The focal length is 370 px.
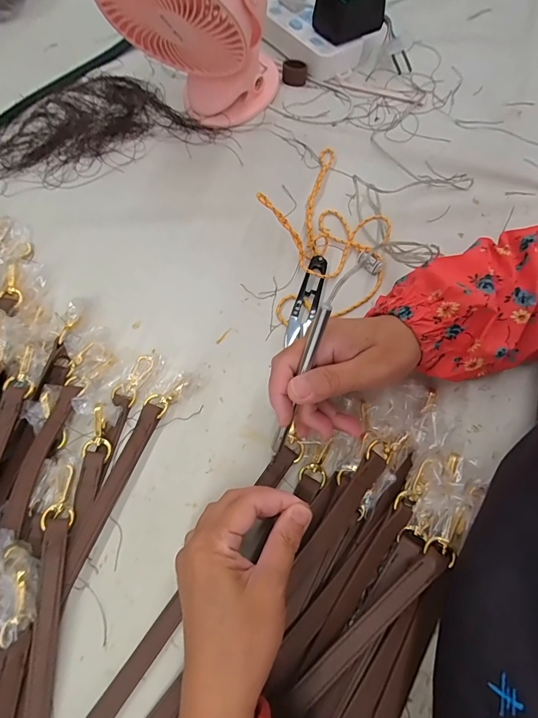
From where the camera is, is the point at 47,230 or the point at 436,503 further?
the point at 47,230

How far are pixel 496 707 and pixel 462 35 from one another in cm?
68.6

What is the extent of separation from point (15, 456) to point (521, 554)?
367mm

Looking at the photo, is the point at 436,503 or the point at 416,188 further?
the point at 416,188

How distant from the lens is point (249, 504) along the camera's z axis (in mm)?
249

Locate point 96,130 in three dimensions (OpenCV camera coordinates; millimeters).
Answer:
(-199, -264, 432)

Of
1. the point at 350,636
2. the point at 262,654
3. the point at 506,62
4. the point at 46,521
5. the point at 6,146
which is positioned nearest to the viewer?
the point at 262,654

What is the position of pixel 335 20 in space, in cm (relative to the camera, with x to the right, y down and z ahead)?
(7.6, -38.5, 42.7)

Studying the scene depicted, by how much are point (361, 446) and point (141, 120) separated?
439 mm

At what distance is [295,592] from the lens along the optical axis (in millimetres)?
263

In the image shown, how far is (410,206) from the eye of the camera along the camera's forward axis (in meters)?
0.389

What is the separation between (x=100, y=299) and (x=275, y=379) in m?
0.214

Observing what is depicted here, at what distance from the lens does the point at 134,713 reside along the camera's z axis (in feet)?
0.833

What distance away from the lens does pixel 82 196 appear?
41.1 cm

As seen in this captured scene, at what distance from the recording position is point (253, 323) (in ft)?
1.175

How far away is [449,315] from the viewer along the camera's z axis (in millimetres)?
277

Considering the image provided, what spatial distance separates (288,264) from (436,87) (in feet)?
1.008

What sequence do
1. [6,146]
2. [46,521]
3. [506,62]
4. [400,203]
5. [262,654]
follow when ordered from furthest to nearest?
[506,62]
[6,146]
[400,203]
[46,521]
[262,654]

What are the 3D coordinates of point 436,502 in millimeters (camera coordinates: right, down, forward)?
(122, 104, 272)

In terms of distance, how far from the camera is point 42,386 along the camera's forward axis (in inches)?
12.46

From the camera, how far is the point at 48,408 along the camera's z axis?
313mm

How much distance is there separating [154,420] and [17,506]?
0.116 metres

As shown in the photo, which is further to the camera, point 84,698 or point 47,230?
point 47,230
